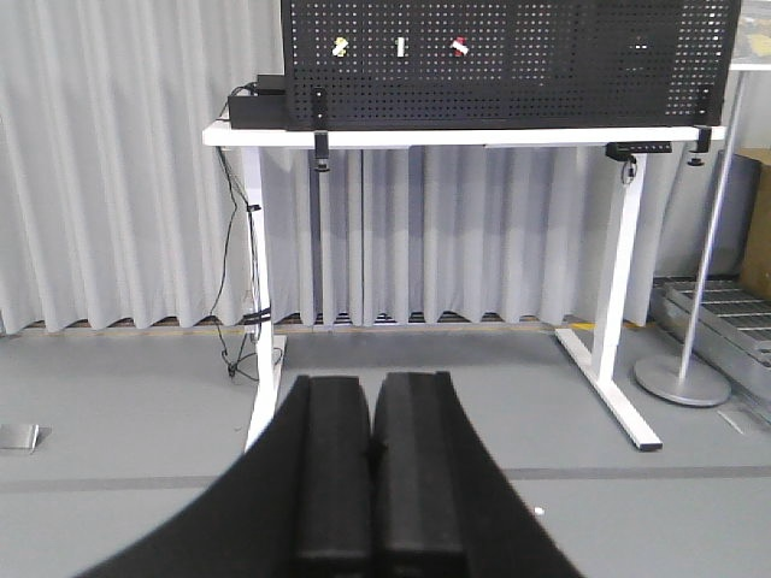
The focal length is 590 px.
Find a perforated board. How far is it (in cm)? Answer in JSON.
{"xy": [558, 63], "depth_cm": 129.8}
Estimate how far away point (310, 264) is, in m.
2.13
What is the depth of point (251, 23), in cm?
185.1
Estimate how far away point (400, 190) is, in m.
2.05
